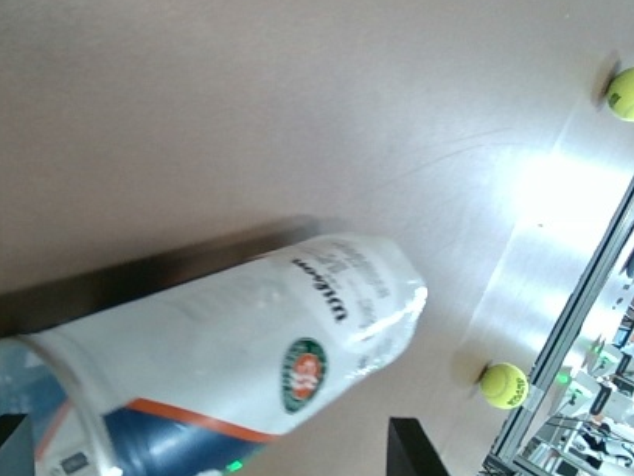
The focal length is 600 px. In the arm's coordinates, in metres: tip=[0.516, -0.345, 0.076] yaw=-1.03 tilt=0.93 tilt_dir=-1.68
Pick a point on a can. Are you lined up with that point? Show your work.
Can: pixel (213, 380)
Where the gripper would land if lowered vertically: (145, 397)
Gap right in the image ≈ 0.025 m
Gap up in the image ≈ -0.011 m, ignoring height (the point only appears above the landing spot because of the viewpoint)
Image right, in the arm's axes = (cos(yaw), sin(yaw)) = (cos(-1.03), sin(-1.03)) = (0.515, -0.857)
Image up, in the arm's axes = (-sin(yaw), cos(yaw)) = (0.857, 0.515)
Move = gap right × image right + gap up × image up = 0.025 × (0.515, -0.857) + (-0.011) × (0.857, 0.515) = (0.003, -0.027) m
New position = tip + move = (0.516, -0.345) + (0.003, -0.027) = (0.519, -0.372) m
Distance to move = √(0.003² + (-0.027)²) = 0.027 m
Lined up (within 0.02 m)? 0.027 ≥ 0.02, so no
